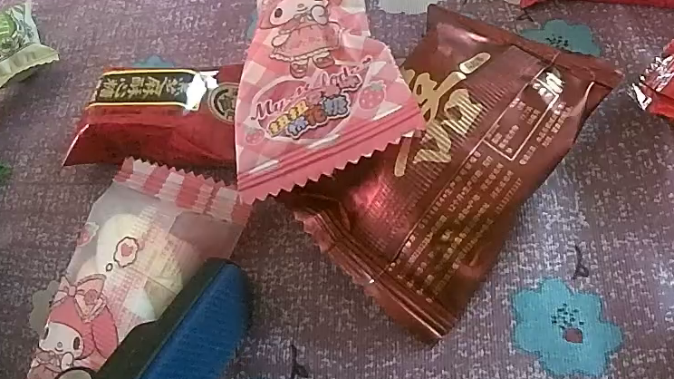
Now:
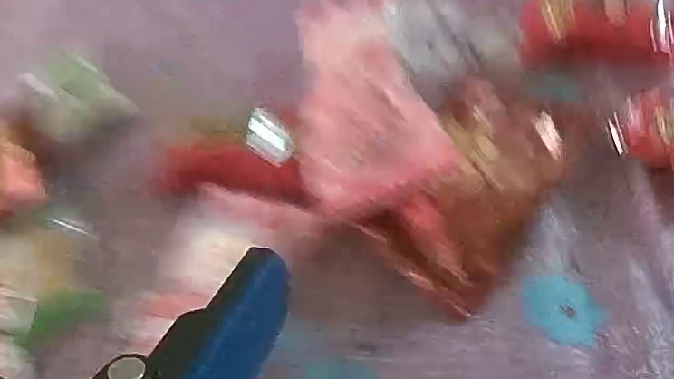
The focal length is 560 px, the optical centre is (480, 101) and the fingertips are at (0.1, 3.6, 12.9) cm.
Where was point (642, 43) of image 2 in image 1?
out of view
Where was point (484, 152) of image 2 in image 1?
[462, 114]
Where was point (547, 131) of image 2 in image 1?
[550, 90]
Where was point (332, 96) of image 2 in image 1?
[276, 47]
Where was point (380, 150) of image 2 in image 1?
[326, 113]
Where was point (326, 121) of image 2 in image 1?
[264, 78]
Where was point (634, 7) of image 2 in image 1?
out of view
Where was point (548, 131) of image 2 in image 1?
[551, 89]
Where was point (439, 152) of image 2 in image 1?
[401, 114]
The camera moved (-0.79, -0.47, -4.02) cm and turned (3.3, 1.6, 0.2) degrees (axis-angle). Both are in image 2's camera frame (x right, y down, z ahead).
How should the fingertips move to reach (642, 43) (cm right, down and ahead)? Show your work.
Match in image 1: out of view, so can't triangulate
Depth by eye ≈ 19.2 cm
Right of the camera ≈ 5.8 cm
Down from the camera ≈ -2.1 cm
From the fingertips = (right, down, depth) − fingertips = (5.8, -2.1, 19.2) − (0.1, 3.6, 12.9) = (5.7, -5.7, 6.3) cm
Between the fingers? no
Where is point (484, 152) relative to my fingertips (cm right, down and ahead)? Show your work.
Match in image 1: (462, 114)
Lens distortion: small
Corrected for the turn = (462, 114) rotated by (-3.3, -1.6, -0.2) degrees = (446, 146)
Disparity in x = 446 − 484 = -38 px
Pixels from centre = 446 − 480 = -34 px
Depth = (focal length × move right − pixels from centre × move ahead) / disparity = (560 × (-0.79) − (-34) × (-4.02)) / (-38) = (-442.4 − 136.68) / (-38) = -579.08 / (-38) = 15.2 cm
Right of the camera = (x − centre x) × depth / focal length = (484 − 480) × 15.2 / 560 = 0.1 cm
Down from the camera = (y − centre y) × depth / focal length = (152 − 101) × 15.2 / 560 = 1.4 cm
From the fingertips = (right, down, depth) − fingertips = (0.1, 1.4, 15.2) − (0.1, 3.6, 12.9) = (0.0, -2.2, 2.3) cm
Between the fingers? no
